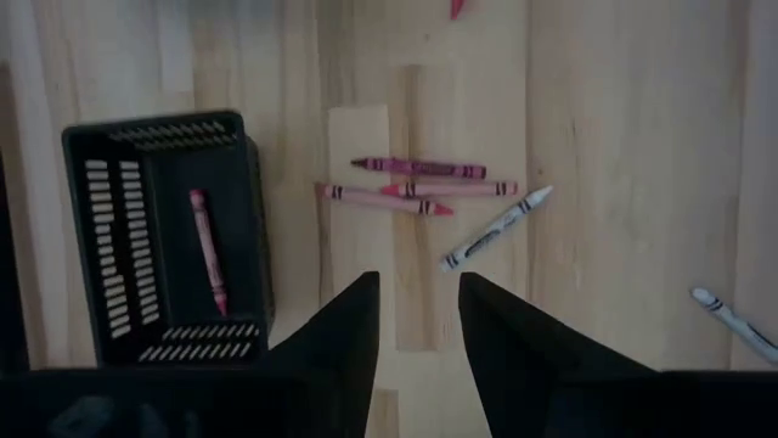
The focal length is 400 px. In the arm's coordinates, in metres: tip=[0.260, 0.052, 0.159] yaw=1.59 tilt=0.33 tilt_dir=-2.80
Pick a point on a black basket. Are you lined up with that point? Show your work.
Black basket: at (172, 237)
Going straight down, the gripper lands at: (434, 241)
Gap right in the image ≈ -0.191 m
Gap up in the image ≈ 0.004 m
Image right, in the arm's axes = (cos(yaw), sin(yaw)) = (cos(1.59), sin(1.59)) = (-0.019, 1.000)
Image up, in the arm's axes = (-sin(yaw), cos(yaw)) = (-1.000, -0.019)
Move = gap right · image right + gap up · image up = -0.191 · (-0.019, 1.000) + 0.004 · (-1.000, -0.019) = (0.000, -0.191) m
Target = tip + move = (0.260, 0.052) + (0.000, -0.191) = (0.260, -0.139) m
Distance to move = √(0.000² + (-0.191)²) = 0.191 m
Lined up (within 0.02 m)? 0.191 ≥ 0.02, so no
